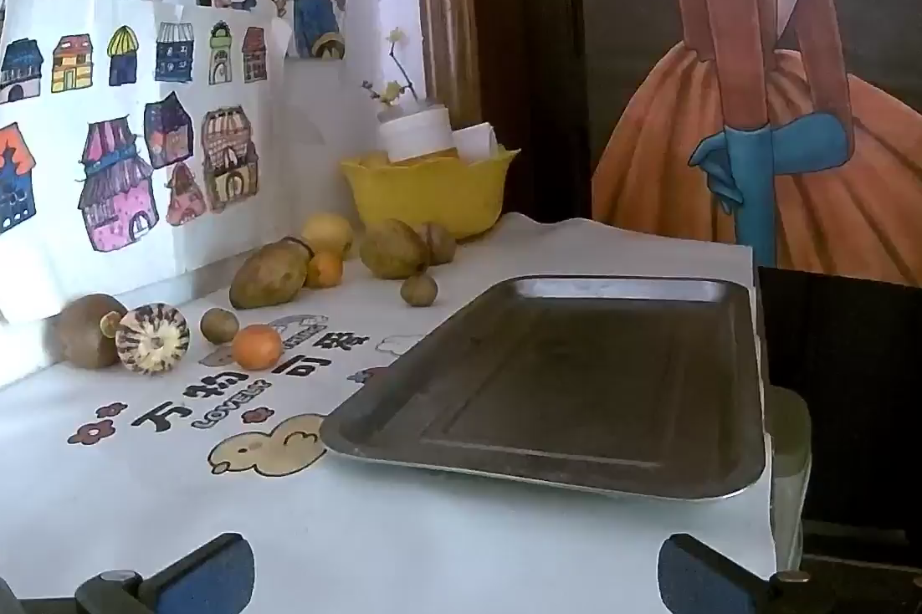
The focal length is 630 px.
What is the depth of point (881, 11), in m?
0.64
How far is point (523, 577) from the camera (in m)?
0.22
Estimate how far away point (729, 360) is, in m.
0.37
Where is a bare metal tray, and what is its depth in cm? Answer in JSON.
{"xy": [625, 473], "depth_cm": 26.3}
